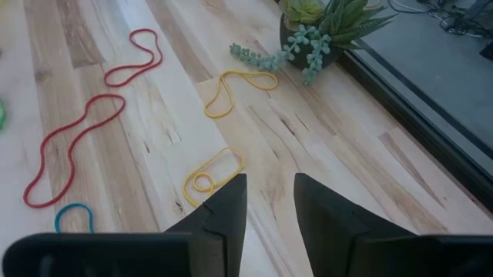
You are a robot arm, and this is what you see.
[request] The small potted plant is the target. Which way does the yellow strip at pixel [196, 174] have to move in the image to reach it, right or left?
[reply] Right.
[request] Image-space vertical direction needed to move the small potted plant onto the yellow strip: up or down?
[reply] Down.
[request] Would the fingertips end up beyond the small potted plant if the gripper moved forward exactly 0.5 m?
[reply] Yes.
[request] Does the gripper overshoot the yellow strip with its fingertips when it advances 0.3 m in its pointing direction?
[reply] Yes.
